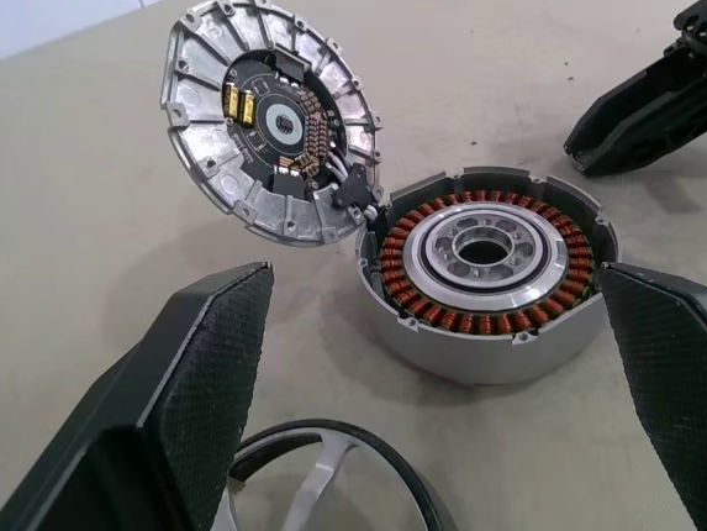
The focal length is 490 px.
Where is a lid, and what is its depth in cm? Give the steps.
Position in the image: (273, 130)
Opposite edges: (199, 5), (342, 237)
Apparent size = √((342 − 199)² + (237 − 5)²) = 273 px
Physical size ≈ 9.0 cm
Distance = focal length × physical size ÷ apparent size = 490 × 9.0 ÷ 273 = 16.2 cm
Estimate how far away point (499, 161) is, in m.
0.27
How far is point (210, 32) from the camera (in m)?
0.16
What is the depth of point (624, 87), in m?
0.25
